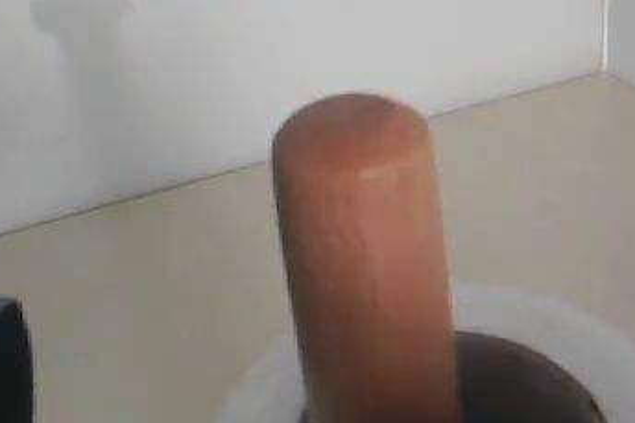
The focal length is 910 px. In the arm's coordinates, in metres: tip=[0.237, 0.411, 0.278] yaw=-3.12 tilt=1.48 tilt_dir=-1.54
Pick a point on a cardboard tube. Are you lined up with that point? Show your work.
Cardboard tube: pixel (353, 156)
Where the gripper would land, going straight down: (406, 363)
Offset right in the image ≈ -0.003 m
Offset up in the image ≈ 0.000 m
Image right, in the arm's axes = (cos(yaw), sin(yaw)) = (cos(-3.12), sin(-3.12)) = (-1.000, -0.022)
Image up, in the arm's axes = (-sin(yaw), cos(yaw)) = (0.022, -1.000)
Move = offset right × image right + offset up × image up = -0.003 × (-1.000, -0.022) + 0.000 × (0.022, -1.000) = (0.003, 0.000) m
New position = tip + move = (0.237, 0.411) + (0.003, 0.000) = (0.240, 0.411) m
Length of the move = √(0.003² + 0.000²) = 0.003 m
Lined up (within 0.02 m)? 0.003 < 0.02, so yes
